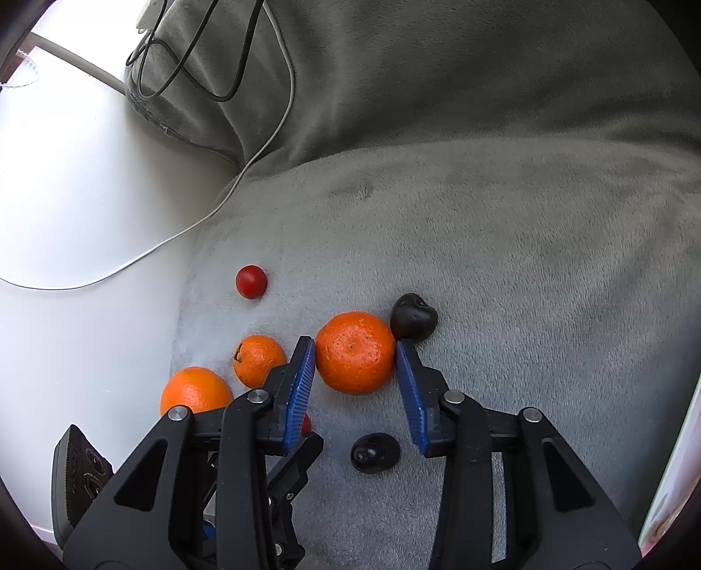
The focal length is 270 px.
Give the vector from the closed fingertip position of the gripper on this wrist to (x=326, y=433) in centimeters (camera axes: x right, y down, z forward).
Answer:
(-1.6, 5.7, 1.2)

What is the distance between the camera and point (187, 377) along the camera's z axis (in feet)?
0.55

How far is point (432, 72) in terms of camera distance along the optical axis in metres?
0.13

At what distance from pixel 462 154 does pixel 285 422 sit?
0.16m

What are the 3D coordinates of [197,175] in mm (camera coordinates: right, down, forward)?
(-195, -129, 284)

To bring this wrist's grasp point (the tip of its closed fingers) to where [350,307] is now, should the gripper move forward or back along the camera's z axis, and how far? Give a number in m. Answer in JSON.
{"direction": "forward", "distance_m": 0.027}

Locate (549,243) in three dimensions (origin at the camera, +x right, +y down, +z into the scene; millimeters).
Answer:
(95, -16, 104)

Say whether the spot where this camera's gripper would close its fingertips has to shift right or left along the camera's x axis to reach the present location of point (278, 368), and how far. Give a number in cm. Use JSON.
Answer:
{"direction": "left", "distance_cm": 3.0}

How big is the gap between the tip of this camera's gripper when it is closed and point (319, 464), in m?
0.08

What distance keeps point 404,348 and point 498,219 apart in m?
0.08

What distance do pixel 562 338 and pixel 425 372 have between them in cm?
6.6

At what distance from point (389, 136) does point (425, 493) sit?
23.7 centimetres

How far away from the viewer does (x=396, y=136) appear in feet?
0.62

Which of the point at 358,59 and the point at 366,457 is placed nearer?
the point at 366,457

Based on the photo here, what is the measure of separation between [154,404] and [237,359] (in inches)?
9.04

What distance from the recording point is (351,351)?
0.384 ft

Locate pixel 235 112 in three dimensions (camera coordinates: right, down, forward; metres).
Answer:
(-0.112, -0.158, 0.207)

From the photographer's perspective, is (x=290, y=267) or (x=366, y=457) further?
(x=290, y=267)

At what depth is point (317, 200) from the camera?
0.644 ft

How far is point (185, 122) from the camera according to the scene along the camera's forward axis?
21.4cm

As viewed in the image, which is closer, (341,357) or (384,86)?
(341,357)

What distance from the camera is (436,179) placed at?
0.484 ft

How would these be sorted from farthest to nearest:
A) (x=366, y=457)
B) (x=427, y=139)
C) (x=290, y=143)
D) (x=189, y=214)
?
(x=189, y=214) > (x=290, y=143) > (x=427, y=139) > (x=366, y=457)

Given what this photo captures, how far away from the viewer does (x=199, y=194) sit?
29.2 cm

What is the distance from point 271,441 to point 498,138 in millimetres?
189

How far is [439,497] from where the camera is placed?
0.313 feet

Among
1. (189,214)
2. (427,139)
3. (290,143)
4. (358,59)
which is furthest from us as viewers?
(189,214)
